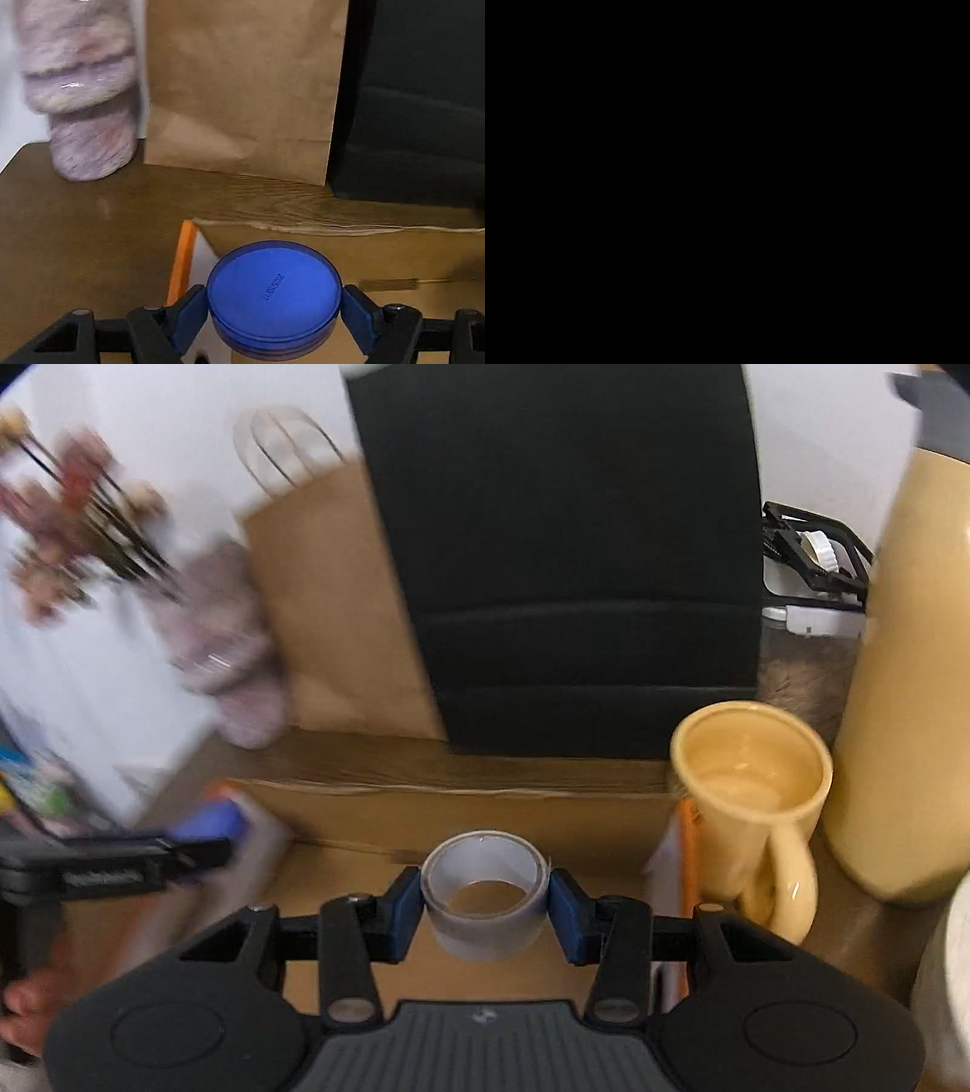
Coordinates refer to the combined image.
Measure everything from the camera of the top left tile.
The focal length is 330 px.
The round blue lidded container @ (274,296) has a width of 56mm.
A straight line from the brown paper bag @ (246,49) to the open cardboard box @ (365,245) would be 206mm long.
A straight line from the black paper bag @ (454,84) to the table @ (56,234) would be 410mm long.
